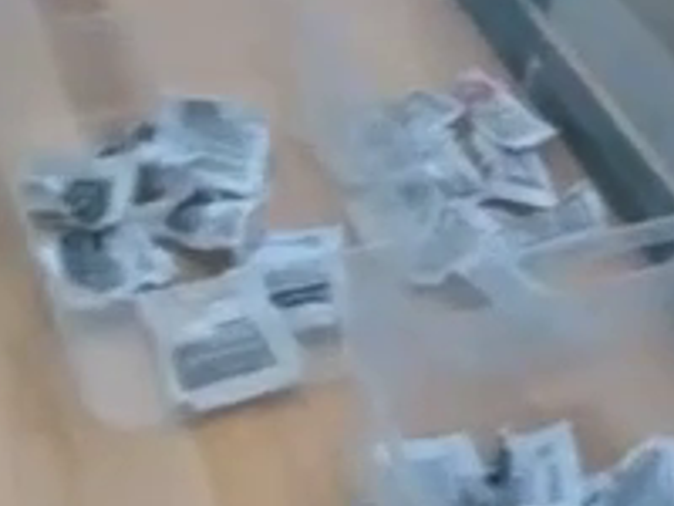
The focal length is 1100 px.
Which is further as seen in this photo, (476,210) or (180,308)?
(476,210)

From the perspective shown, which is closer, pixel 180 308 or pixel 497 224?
pixel 180 308

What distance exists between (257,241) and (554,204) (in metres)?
0.140

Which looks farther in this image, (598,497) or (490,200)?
(490,200)

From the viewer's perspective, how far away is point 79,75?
1.773 feet

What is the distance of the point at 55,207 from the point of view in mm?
475

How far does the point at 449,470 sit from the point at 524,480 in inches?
1.07

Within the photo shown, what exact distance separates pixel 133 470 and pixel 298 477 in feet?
0.192

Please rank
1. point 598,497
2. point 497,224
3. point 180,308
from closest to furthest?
point 598,497 < point 180,308 < point 497,224

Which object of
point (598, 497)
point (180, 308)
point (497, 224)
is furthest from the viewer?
point (497, 224)

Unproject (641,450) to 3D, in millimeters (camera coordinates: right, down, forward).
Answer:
(115, 74, 401)

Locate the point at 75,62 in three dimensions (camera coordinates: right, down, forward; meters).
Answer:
(-0.125, -0.090, 0.548)

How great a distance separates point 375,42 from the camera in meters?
0.593

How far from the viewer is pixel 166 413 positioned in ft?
1.330

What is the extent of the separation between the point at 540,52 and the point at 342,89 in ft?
0.343

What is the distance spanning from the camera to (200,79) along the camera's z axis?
21.68 inches

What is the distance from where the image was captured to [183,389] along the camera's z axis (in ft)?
1.346

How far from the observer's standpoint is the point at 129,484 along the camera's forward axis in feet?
1.253

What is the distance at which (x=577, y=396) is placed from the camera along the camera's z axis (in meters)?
0.434

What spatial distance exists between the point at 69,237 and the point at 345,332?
11.9cm

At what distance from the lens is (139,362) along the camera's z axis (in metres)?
0.421

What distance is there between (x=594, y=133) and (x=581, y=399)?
0.514 ft

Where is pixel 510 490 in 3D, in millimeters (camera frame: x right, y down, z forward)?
(63, 85, 384)
